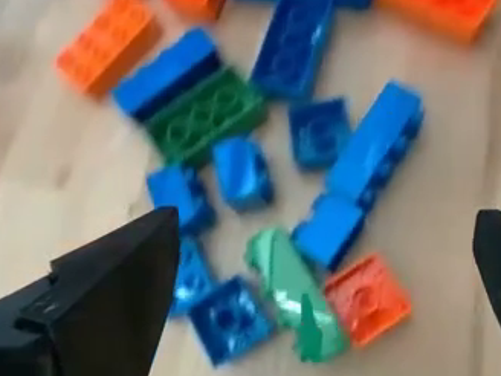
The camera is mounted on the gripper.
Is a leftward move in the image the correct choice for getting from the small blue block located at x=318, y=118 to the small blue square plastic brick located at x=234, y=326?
yes
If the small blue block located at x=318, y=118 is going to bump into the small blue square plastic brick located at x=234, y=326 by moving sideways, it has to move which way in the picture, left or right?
left
